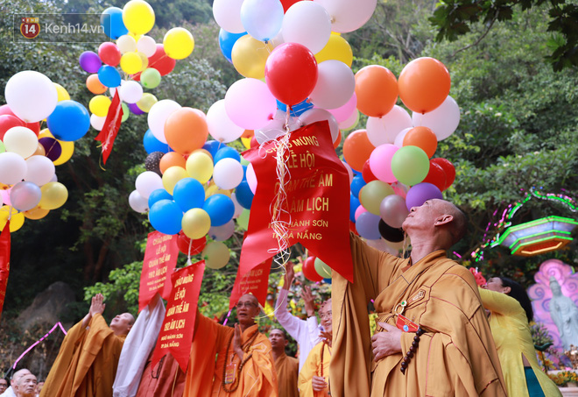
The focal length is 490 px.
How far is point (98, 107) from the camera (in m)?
5.199
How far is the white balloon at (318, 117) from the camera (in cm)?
284.0
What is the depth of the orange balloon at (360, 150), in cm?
409.0
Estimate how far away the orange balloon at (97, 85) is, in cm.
543.4
